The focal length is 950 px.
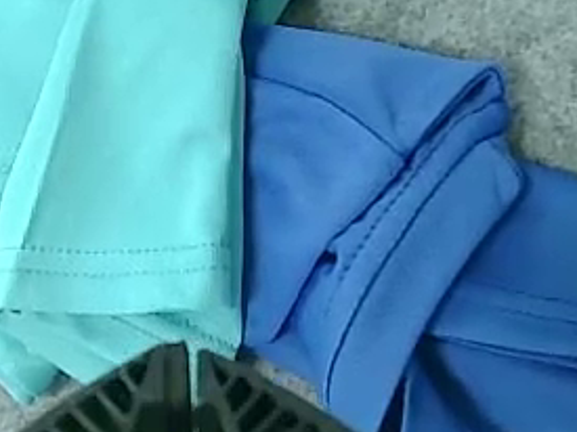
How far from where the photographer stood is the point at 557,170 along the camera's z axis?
260 millimetres

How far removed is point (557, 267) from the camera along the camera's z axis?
24.7cm

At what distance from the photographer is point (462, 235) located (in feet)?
0.81

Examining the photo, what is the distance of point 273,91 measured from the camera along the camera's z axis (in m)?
0.27

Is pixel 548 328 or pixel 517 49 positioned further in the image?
pixel 517 49

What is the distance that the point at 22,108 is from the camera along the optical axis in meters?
0.27

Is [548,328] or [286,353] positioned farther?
[286,353]

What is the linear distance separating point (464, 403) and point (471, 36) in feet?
0.36

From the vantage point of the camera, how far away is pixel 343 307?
9.68 inches

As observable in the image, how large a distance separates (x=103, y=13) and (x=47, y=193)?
0.183 ft

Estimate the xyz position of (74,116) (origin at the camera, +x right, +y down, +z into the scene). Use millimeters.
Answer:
(-60, -28, 263)

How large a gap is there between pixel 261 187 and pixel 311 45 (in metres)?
0.04

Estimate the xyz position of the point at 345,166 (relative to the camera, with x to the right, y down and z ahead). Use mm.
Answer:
(15, -13, 253)

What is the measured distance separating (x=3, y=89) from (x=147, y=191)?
56 millimetres

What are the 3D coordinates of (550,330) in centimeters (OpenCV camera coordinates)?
(6.5, 2.8, 24.0)

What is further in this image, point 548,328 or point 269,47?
point 269,47

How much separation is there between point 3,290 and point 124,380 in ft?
0.46

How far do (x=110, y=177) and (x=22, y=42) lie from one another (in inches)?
2.07

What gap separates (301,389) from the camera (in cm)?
27.3

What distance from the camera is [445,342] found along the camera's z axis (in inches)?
9.78

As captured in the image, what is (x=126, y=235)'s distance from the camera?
0.26 m
